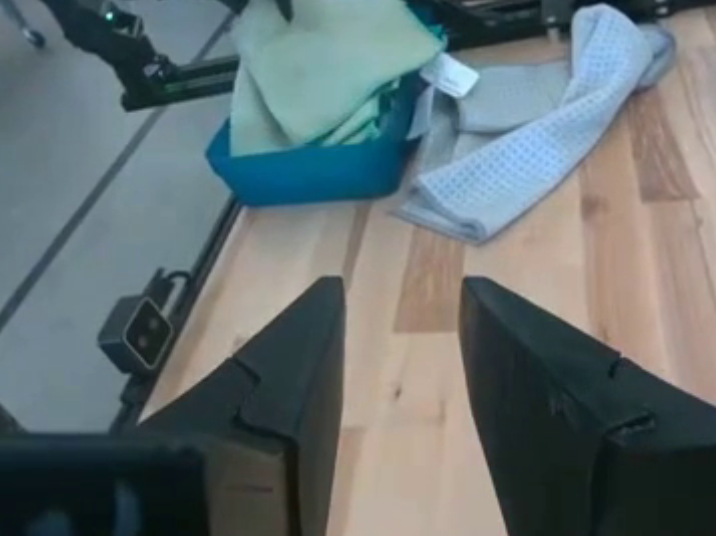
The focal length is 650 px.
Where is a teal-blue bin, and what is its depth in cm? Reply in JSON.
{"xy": [317, 173], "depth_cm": 58.7}
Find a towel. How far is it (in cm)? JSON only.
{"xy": [512, 135], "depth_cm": 54.1}
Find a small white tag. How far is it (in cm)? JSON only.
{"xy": [446, 73], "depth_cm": 61.1}
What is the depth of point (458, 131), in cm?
59.7
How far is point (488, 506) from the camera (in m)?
0.353
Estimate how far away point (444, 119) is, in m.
0.607
